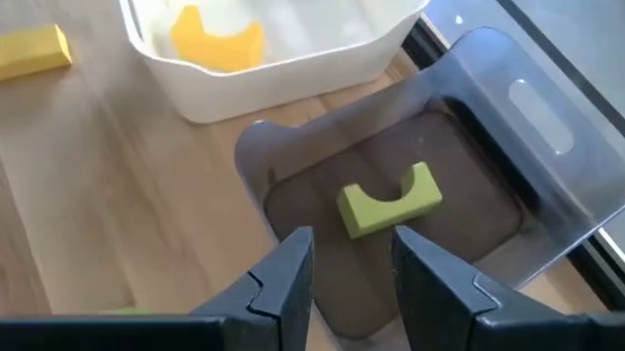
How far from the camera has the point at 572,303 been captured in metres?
0.253

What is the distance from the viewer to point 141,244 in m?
0.236

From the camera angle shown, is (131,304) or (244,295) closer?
(244,295)

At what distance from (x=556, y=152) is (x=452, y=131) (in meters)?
0.079

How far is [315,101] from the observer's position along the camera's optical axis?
29.3 cm

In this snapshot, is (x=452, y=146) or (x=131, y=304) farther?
(x=452, y=146)

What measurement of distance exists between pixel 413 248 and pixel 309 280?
1.05 inches

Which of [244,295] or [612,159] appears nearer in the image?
[244,295]

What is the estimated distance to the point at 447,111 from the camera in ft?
0.997

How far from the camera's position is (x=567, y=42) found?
1.635 metres

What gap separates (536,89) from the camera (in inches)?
9.21

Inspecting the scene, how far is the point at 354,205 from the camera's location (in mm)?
233

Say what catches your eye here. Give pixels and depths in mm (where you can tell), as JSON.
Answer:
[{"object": "white bin", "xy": [293, 60], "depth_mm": 239}, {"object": "yellow block", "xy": [216, 42], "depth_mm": 274}, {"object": "grey bin", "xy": [483, 110], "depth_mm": 276}, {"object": "light green block", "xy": [390, 200]}]

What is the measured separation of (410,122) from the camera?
0.297 m

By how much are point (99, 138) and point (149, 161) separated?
0.128 ft

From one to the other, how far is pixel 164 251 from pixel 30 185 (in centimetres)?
10.0

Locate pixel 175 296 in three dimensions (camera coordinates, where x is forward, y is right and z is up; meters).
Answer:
(0.226, -0.085, -0.075)

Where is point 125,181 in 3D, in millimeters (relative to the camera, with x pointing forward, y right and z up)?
(250, -127, -4)
